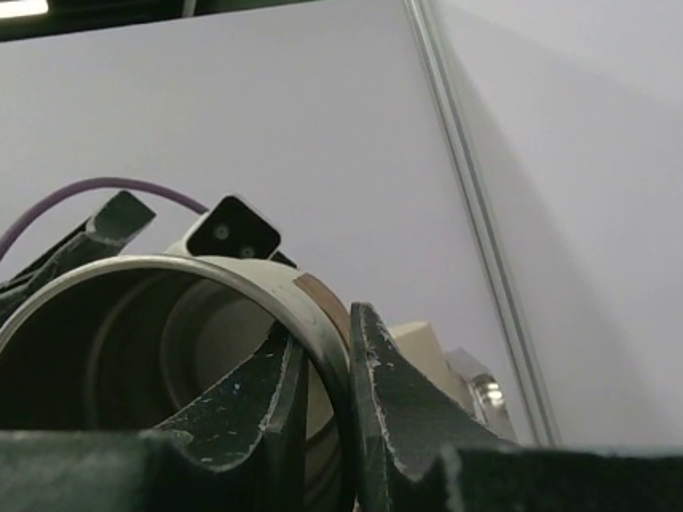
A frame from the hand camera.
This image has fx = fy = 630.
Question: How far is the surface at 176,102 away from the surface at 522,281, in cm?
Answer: roughly 55.2 centimetres

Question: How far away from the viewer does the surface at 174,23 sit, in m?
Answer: roughly 0.854 metres

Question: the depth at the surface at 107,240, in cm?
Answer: roughly 25.2 centimetres

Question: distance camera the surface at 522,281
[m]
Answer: roughly 0.913 metres

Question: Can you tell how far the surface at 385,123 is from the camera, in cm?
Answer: roughly 92.5 centimetres

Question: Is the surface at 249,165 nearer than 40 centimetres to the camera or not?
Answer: no

